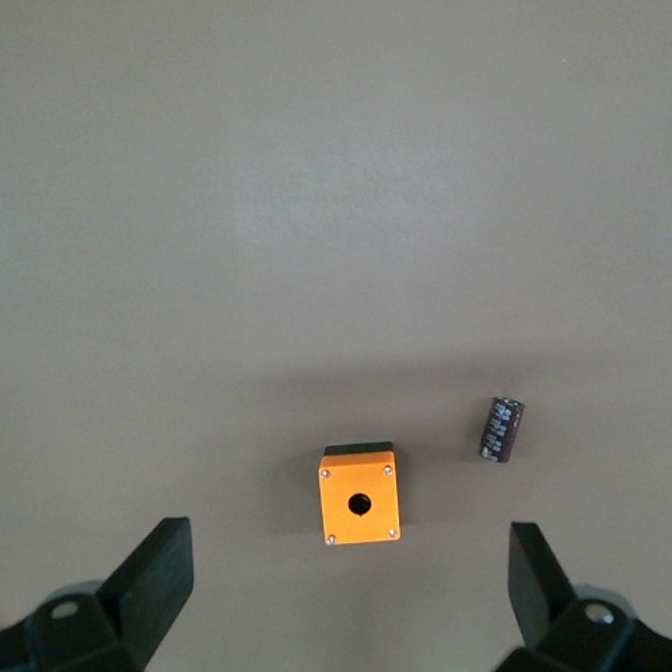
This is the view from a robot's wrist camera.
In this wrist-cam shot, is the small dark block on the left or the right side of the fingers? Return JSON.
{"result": "right"}

